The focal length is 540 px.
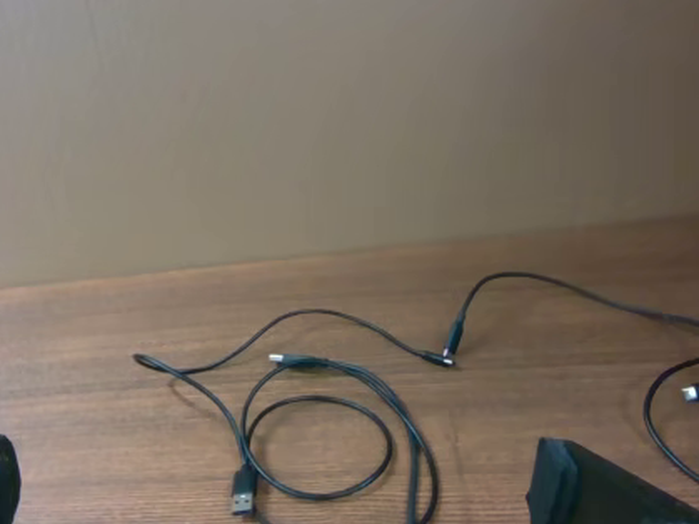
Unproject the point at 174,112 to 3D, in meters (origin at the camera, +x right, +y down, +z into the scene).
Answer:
(-0.186, -0.159, 0.556)

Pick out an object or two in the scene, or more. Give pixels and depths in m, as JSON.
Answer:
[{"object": "plain wall", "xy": [289, 117], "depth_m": 0.568}]

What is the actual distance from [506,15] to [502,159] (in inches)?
5.60

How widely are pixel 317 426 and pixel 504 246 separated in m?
0.333

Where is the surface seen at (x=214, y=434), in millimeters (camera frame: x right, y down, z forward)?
(-95, 121, 370)

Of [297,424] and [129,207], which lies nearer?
[297,424]

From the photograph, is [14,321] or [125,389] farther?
[14,321]

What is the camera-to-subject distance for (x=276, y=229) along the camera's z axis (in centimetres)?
62.3

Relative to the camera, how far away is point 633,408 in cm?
36.8

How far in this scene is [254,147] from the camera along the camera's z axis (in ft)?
1.901

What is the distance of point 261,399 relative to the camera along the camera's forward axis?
15.78 inches

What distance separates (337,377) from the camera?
42.0cm

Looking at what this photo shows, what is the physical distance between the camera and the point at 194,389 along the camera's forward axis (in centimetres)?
41.7

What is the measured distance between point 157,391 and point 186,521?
0.451 ft

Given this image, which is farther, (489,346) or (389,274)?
(389,274)

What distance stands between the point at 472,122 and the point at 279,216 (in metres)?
0.230

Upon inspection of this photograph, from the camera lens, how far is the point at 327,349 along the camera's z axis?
0.455 m

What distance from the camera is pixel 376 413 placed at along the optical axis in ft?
1.246
